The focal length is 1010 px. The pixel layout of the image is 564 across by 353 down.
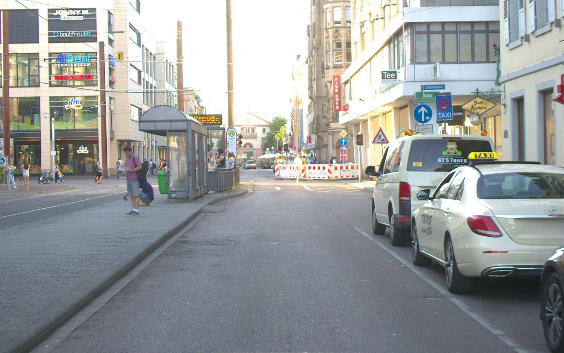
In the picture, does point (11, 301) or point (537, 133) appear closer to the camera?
point (11, 301)

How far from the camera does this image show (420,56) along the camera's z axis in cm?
4468

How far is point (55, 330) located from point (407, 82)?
3847cm

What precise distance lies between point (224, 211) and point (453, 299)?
1789cm

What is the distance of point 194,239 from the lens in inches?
752

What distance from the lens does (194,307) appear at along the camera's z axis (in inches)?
412

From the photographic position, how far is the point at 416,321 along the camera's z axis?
31.5 feet

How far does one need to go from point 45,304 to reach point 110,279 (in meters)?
2.17

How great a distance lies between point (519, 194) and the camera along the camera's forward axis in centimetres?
1071

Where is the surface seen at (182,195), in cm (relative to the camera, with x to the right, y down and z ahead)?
(-308, 70, 3176)

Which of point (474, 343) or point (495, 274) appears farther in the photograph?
point (495, 274)

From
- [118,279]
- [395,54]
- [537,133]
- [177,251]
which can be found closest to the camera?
[118,279]

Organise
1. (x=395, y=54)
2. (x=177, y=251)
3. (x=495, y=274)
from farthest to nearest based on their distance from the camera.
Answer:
1. (x=395, y=54)
2. (x=177, y=251)
3. (x=495, y=274)

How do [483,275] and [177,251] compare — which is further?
[177,251]

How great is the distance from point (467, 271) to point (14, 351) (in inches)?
218

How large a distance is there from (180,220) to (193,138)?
9.23 metres

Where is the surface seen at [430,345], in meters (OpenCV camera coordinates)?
(1.25, 1.43, 8.40)

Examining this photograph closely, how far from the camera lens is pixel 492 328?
9191mm

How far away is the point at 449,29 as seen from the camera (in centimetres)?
4462

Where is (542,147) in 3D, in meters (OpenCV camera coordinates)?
(6.98, -0.67, 26.78)

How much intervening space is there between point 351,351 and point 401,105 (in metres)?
46.6

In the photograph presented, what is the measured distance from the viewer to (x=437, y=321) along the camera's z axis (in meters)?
9.66

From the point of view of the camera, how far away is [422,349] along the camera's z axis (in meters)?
8.17
